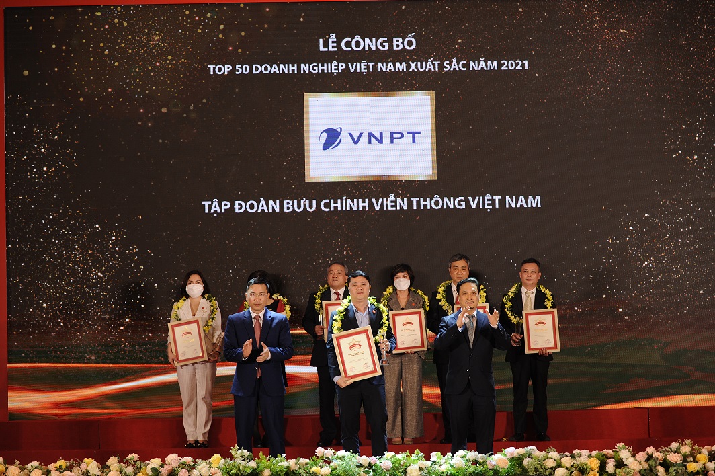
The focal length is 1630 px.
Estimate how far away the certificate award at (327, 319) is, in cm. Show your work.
Opposite edges: (341, 300), (325, 342)
Physical size ~ 41.8 cm
Size in pixels = sqrt((341 - 325)**2 + (342 - 300)**2) = 45 px
Distance from the camera = focal length * physical size / size in pixels = 1630 * 41.8 / 45 = 1514.1 cm
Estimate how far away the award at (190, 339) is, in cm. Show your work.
Opposite edges: (184, 320), (191, 363)
Physical size ~ 38.5 cm
Size in pixels = sqrt((191 - 184)**2 + (363 - 320)**2) = 44 px
Distance from the camera = focal length * physical size / size in pixels = 1630 * 38.5 / 44 = 1426.2 cm
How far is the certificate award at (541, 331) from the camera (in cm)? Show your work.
Opposite edges: (541, 309), (541, 354)
Physical size ~ 41.5 cm
Size in pixels = 354 - 309 = 45 px
Distance from the camera = focal length * physical size / size in pixels = 1630 * 41.5 / 45 = 1503.2 cm
